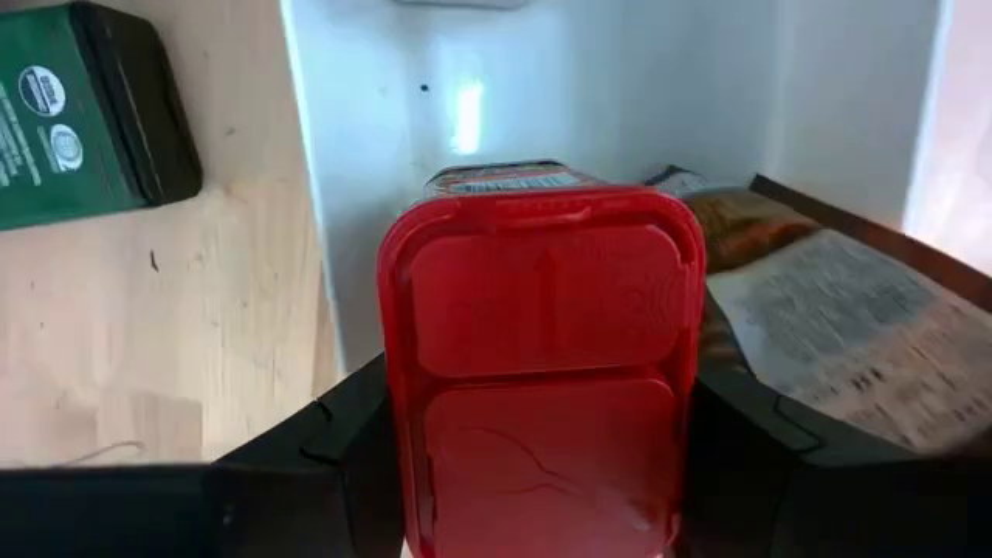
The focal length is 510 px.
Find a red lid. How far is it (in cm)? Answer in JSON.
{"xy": [406, 386], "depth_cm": 7.1}
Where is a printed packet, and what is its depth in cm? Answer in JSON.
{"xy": [839, 324], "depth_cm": 10.0}
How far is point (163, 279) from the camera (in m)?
0.187
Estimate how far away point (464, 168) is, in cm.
16.5
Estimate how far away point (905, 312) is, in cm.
9.7
